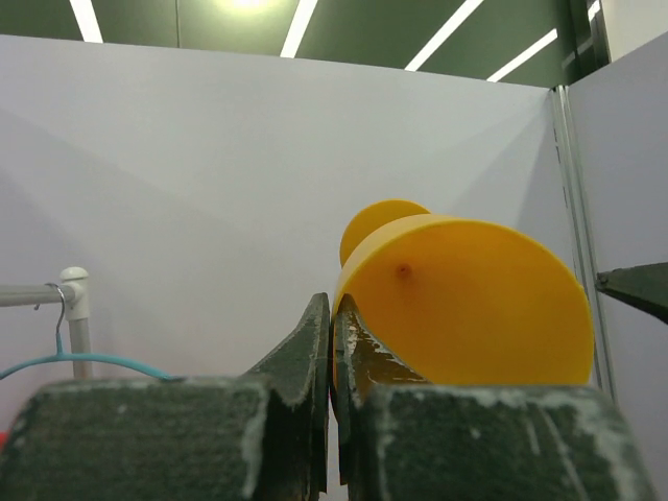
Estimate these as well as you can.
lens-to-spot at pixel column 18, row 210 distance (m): 0.57
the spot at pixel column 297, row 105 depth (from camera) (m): 0.72
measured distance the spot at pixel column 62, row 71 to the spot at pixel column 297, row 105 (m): 0.36
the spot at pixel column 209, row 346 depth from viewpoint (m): 0.62
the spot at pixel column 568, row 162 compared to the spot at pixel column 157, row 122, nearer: spot at pixel column 157, row 122
